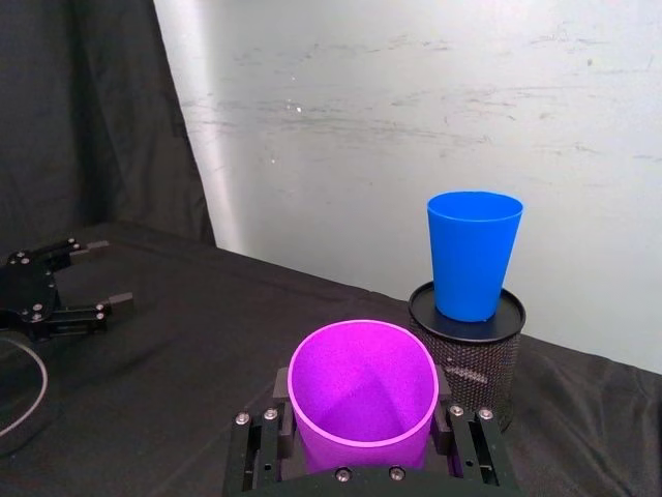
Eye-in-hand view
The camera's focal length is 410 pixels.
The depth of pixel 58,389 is 390 mm.
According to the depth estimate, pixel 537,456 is 296 mm from the camera.
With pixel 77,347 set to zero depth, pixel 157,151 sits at 439 mm.
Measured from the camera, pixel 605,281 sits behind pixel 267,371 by 237 mm.
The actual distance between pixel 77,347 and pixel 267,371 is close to 225 mm.
